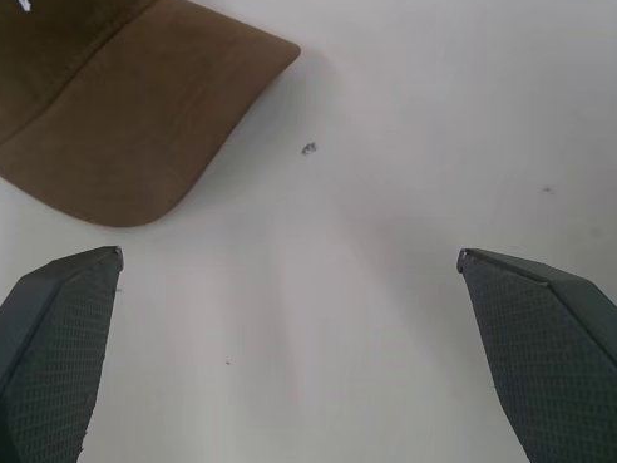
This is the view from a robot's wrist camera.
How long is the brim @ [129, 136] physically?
12.8cm.
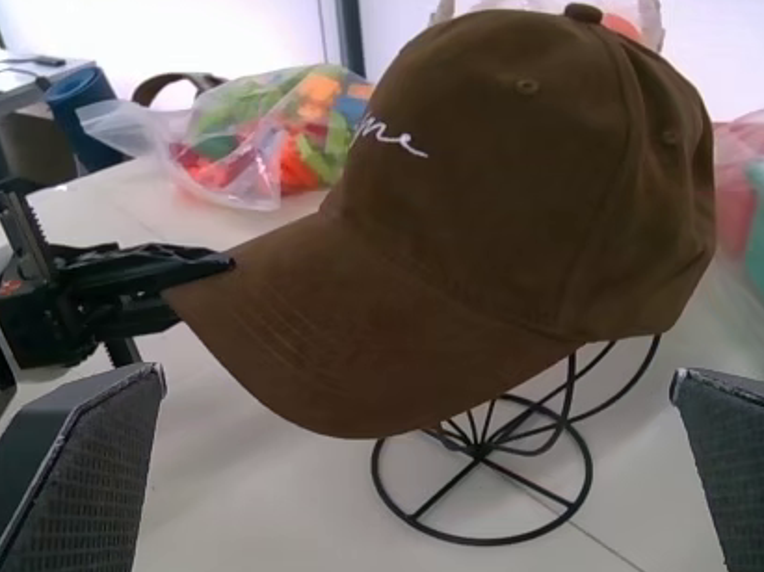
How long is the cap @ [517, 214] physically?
20.2cm.
